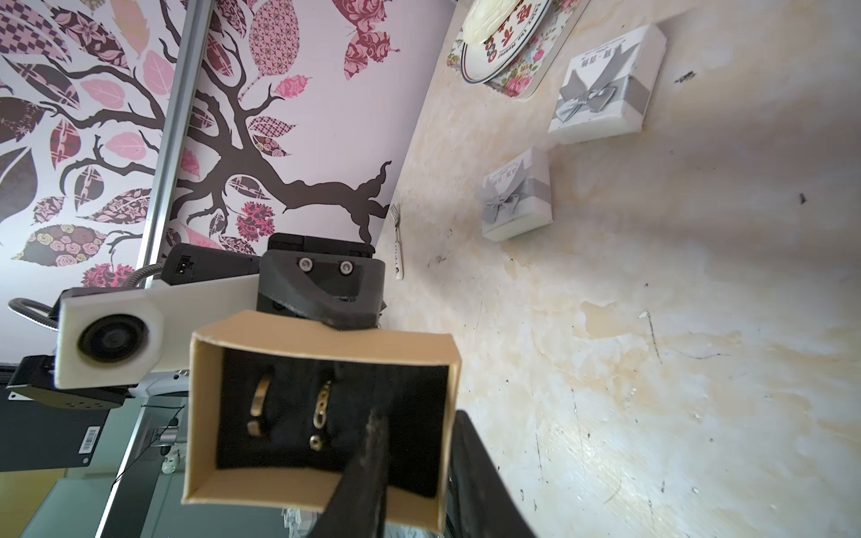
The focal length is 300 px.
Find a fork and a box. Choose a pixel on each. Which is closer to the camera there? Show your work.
Fork: at (393, 208), depth: about 70.4 cm
Box: at (605, 94), depth: about 25.3 cm
Compare the depths: 25.3 < 70.4
Closer: box
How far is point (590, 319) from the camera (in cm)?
26.0
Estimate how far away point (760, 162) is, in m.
0.191
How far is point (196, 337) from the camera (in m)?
0.087
